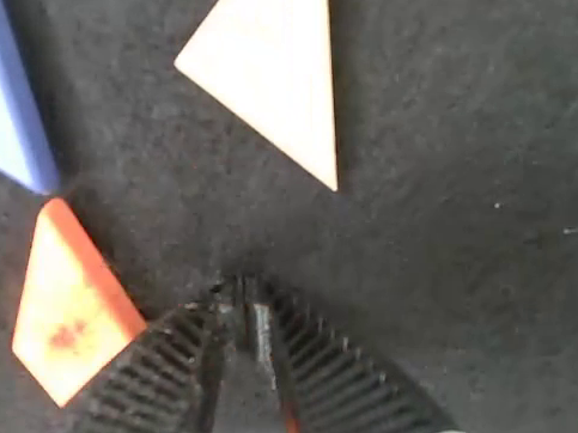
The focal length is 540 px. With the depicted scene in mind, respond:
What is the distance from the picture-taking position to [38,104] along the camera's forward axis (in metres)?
0.099

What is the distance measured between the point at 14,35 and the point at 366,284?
0.081 m

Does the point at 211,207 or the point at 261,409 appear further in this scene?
the point at 261,409

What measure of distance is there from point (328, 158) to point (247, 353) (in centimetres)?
5.3

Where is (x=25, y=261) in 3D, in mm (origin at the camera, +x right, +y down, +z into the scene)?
(-55, 9, 114)

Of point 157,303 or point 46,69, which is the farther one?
point 157,303

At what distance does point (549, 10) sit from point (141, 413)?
0.308ft

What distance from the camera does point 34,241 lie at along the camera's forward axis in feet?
0.366

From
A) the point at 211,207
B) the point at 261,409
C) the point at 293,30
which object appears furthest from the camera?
the point at 261,409

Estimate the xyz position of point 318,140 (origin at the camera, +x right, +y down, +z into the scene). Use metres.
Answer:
(0.005, -0.013, 0.091)

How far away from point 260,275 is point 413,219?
34 mm

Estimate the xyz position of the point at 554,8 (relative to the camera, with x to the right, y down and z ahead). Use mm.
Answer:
(44, -34, 91)

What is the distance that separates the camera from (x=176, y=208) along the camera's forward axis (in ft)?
0.353

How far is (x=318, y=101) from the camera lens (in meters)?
0.088

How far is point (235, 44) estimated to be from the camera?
0.085 m

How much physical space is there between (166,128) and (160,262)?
2.9 centimetres

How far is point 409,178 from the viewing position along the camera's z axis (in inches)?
4.10

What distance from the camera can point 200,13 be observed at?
0.301 feet

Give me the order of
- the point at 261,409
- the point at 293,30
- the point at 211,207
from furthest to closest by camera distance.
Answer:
the point at 261,409 → the point at 211,207 → the point at 293,30

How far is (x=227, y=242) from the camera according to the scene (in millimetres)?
111

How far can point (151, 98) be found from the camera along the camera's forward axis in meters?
0.098

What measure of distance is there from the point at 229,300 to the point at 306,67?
0.051 metres

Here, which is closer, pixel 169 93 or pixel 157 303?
pixel 169 93
